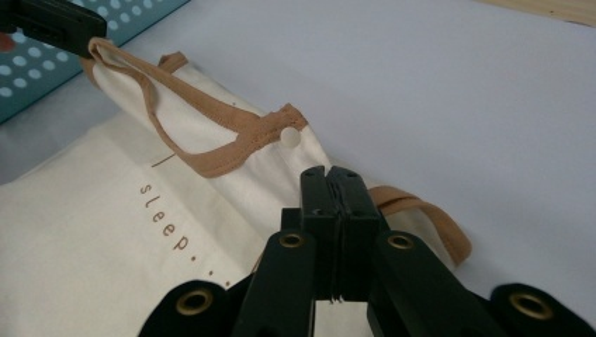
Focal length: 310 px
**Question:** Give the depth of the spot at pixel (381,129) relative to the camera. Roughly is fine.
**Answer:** roughly 21 centimeters

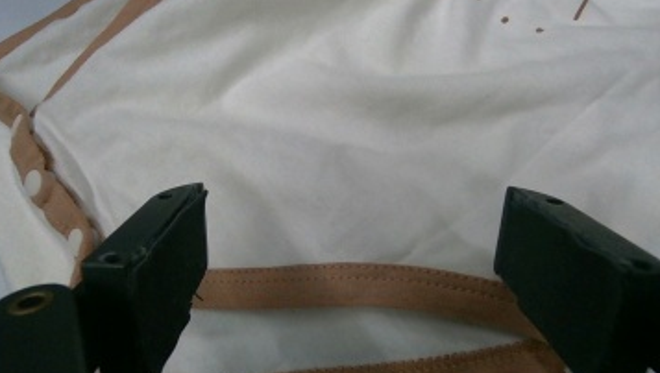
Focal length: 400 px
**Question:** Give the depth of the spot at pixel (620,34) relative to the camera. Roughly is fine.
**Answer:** roughly 15 centimeters

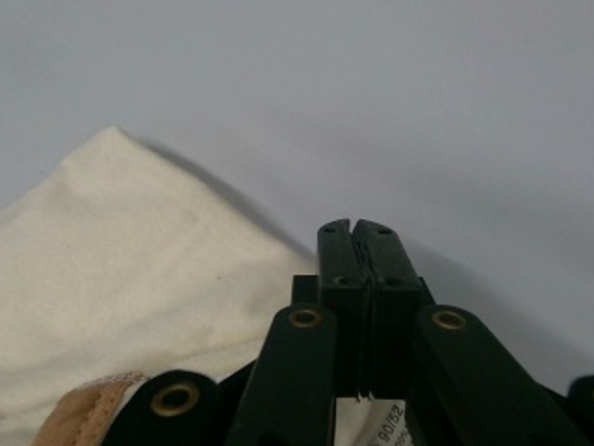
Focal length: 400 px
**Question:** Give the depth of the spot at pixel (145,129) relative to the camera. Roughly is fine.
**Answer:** roughly 18 centimeters

